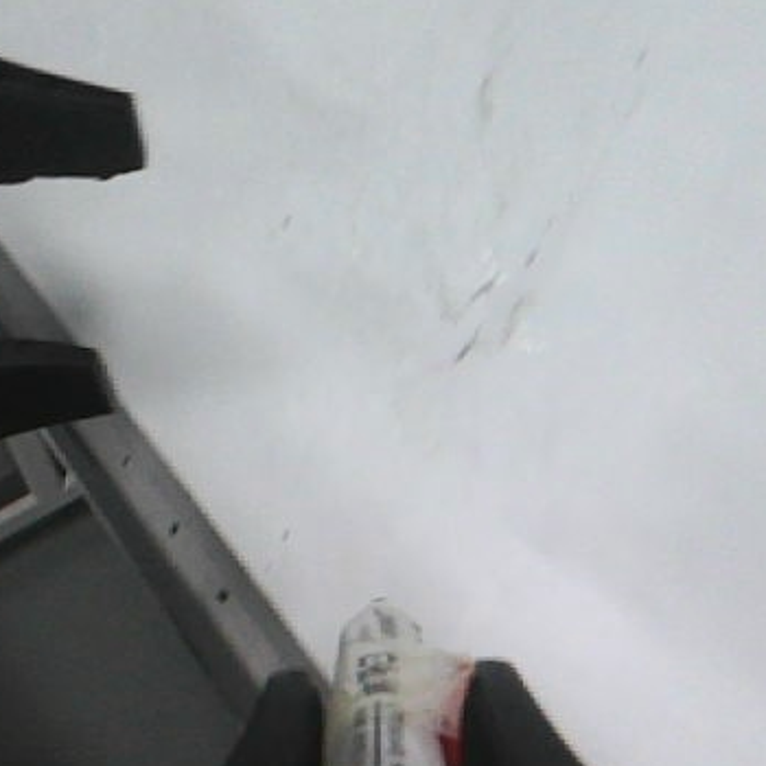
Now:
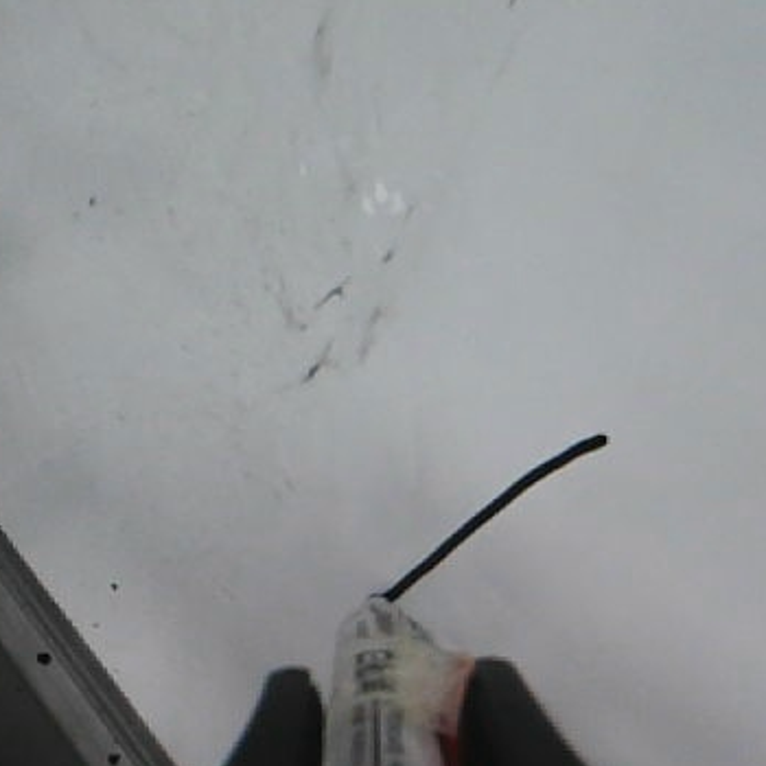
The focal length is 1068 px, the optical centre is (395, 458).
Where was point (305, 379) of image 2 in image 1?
[456, 359]
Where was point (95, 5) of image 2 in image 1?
[295, 69]
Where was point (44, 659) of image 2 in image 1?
[219, 596]
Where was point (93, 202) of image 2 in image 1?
[287, 222]
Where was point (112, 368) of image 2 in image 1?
[293, 355]
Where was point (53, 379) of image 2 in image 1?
[240, 365]
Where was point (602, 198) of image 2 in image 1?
[712, 210]
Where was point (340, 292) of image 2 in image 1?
[489, 288]
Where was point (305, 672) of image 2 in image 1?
on the gripper
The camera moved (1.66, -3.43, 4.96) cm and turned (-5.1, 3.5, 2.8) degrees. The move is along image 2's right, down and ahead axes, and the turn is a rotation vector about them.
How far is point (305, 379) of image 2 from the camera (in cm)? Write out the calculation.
In image 1: (456, 359)
Lens distortion: small
Without the rotation = (456, 359) rotated by (5.1, -3.5, -2.8) degrees = (384, 261)
Parallax in y = 261 − 379 = -118 px
Pixels from centre = 261 − 458 = -197 px
Depth = (focal length × move down − pixels from centre × move ahead) / parallax = (1068 × (-3.43) − (-197) × 4.96) / (-118) = (-3663.24 − (-977.12)) / (-118) = -2686.12 / (-118) = 22.8 cm
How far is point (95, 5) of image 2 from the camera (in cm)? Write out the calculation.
In image 1: (295, 69)
Lens distortion: small
Without the rotation = (295, 69) rotated by (5.1, -3.5, -2.8) degrees = (201, -39)
Parallax in x = 201 − 95 = 106 px
Pixels from centre = 201 − 395 = -194 px
Depth = (focal length × move right − pixels from centre × move ahead) / parallax = (1068 × 1.66 − (-194) × 4.96) / 106 = (1772.88 − (-962.24)) / 106 = 2735.12 / 106 = 25.8 cm
